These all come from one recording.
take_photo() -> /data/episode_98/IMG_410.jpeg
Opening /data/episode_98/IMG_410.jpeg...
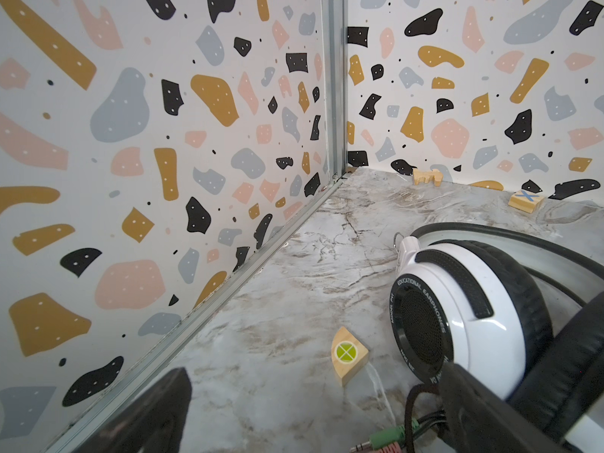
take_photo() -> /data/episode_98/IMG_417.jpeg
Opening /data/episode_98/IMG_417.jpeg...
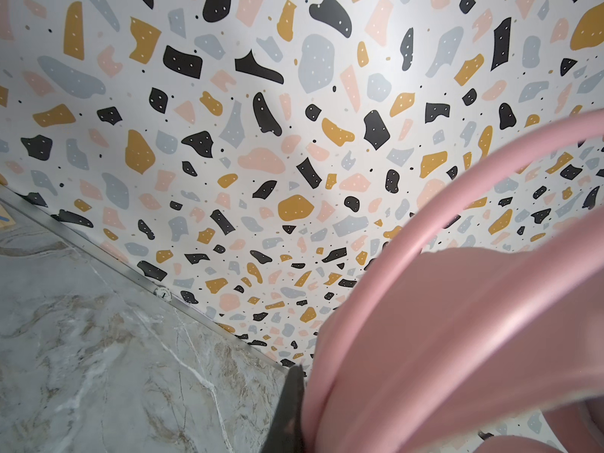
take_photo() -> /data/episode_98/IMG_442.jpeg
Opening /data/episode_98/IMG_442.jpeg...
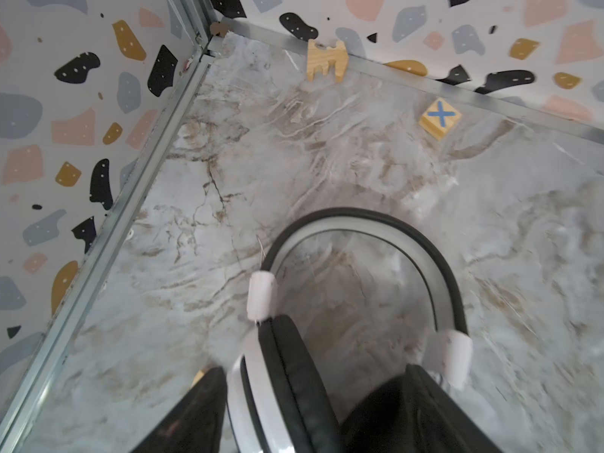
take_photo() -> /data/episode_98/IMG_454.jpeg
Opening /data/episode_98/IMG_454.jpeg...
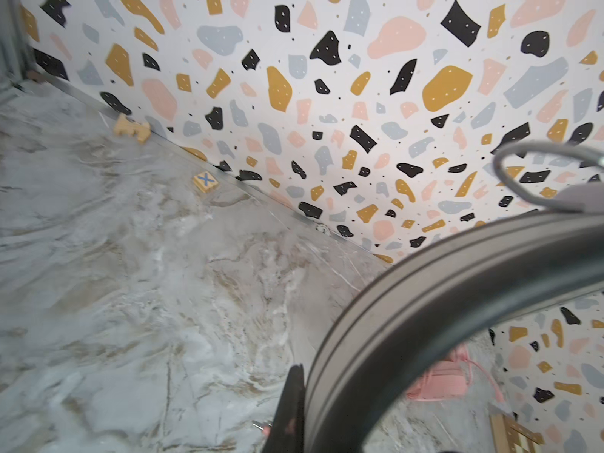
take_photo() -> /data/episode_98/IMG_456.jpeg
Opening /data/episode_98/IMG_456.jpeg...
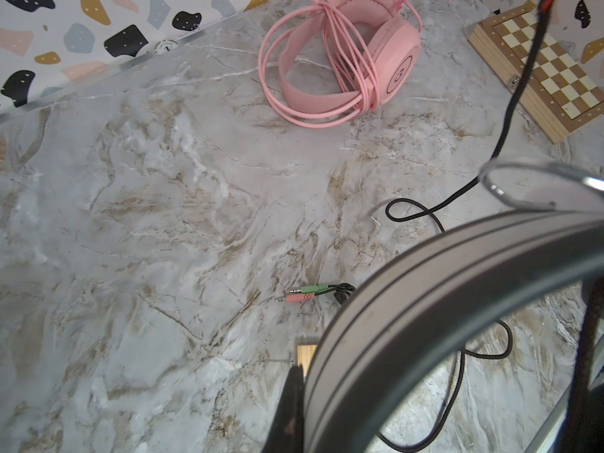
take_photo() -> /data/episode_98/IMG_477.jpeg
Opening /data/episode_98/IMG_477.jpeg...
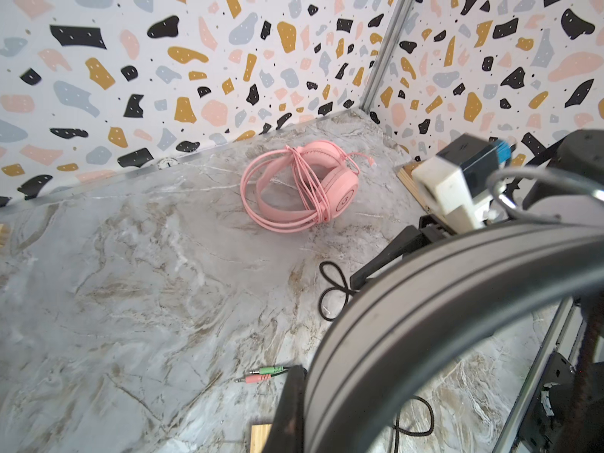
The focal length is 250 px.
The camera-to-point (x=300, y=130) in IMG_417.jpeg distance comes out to 39.8 cm.
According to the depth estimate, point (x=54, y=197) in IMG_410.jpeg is 20.6 cm from the camera.
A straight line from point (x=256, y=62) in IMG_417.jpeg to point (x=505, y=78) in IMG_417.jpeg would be 36.9 cm long.
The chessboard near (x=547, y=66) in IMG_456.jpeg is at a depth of 43.1 cm.
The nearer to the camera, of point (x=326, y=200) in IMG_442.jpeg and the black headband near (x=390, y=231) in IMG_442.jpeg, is the black headband near (x=390, y=231) in IMG_442.jpeg.
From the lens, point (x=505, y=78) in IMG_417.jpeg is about 37.8 cm away.
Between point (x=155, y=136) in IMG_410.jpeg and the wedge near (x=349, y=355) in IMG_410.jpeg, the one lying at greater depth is point (x=155, y=136) in IMG_410.jpeg.
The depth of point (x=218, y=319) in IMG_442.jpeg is 23.8 cm.
